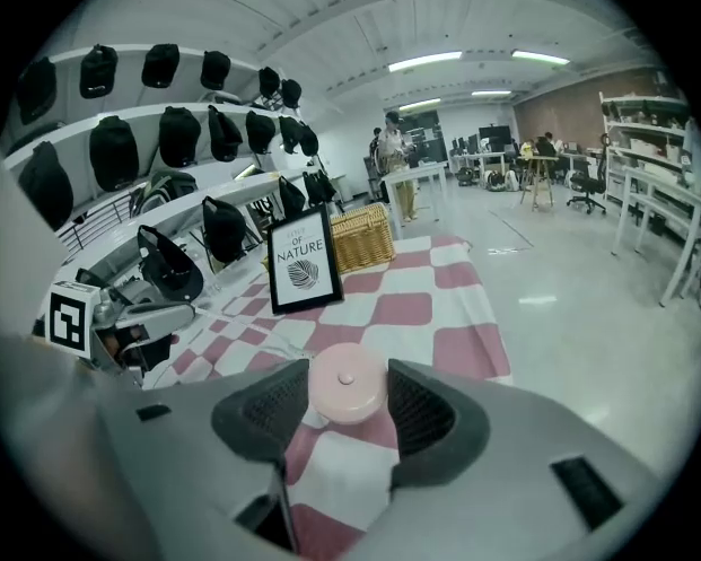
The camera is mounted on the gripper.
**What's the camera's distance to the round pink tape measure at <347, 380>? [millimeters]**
104 mm

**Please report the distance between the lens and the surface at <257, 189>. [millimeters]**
810 mm

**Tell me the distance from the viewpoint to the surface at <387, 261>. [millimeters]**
353 mm

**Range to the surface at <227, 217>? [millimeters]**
475 mm

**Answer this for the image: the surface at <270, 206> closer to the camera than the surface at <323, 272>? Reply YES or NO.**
NO

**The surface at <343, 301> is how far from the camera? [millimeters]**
292 mm

